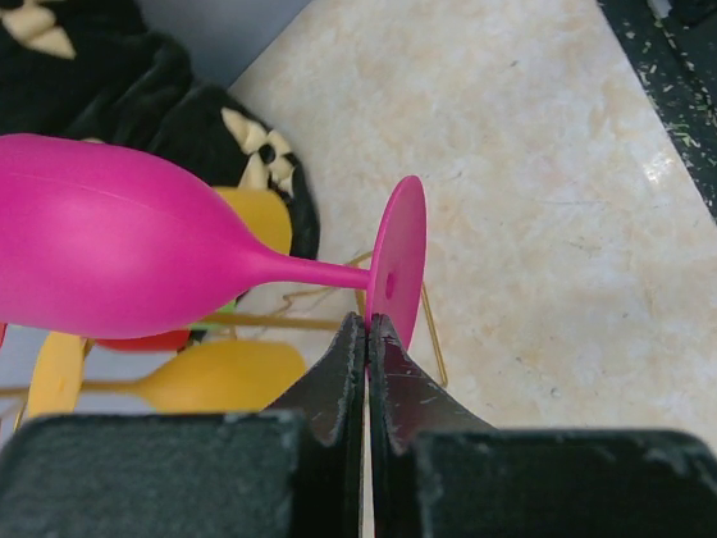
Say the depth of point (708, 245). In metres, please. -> 0.372 metres.
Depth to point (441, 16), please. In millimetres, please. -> 551 millimetres.
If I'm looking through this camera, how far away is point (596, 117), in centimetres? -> 43.4 centimetres.
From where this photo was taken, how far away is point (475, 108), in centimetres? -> 51.4 centimetres.
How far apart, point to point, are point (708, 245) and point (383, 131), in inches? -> 14.0 inches.
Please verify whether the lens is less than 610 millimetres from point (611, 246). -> Yes.
